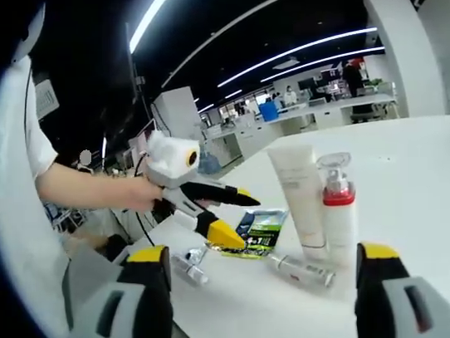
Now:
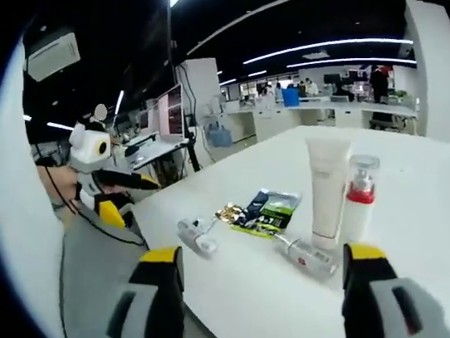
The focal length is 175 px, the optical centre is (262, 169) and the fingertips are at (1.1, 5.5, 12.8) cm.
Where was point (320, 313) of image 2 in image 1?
[321, 326]
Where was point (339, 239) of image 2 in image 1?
[329, 247]
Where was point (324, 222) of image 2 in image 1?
[308, 233]
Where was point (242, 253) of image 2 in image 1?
[235, 279]
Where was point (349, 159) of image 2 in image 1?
[315, 163]
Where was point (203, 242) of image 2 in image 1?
[195, 273]
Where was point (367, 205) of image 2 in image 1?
[348, 206]
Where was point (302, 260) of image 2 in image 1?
[294, 276]
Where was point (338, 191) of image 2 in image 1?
[313, 198]
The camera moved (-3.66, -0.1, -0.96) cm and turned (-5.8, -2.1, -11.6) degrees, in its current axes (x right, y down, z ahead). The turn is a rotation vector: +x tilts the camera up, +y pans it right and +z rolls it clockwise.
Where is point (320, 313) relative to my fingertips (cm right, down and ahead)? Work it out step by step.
Match in image 1: (321, 326)
Lens distortion: too large to triangulate
Estimated depth ≈ 15.9 cm
Right of the camera ≈ 7.6 cm
Down from the camera ≈ 18.8 cm
From the fingertips = (right, down, depth) - fingertips = (7.6, 18.8, 15.9) - (1.1, 5.5, 12.8) = (6.5, 13.3, 3.1) cm
Would closing now pinch that exact spot? no
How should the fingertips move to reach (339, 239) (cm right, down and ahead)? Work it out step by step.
Match in image 1: (329, 247)
Lens distortion: too large to triangulate
Estimated depth ≈ 23.2 cm
Right of the camera ≈ 11.7 cm
Down from the camera ≈ 10.7 cm
From the fingertips = (right, down, depth) - fingertips = (11.7, 10.7, 23.2) - (1.1, 5.5, 12.8) = (10.6, 5.2, 10.4) cm
Would closing now pinch that exact spot? no
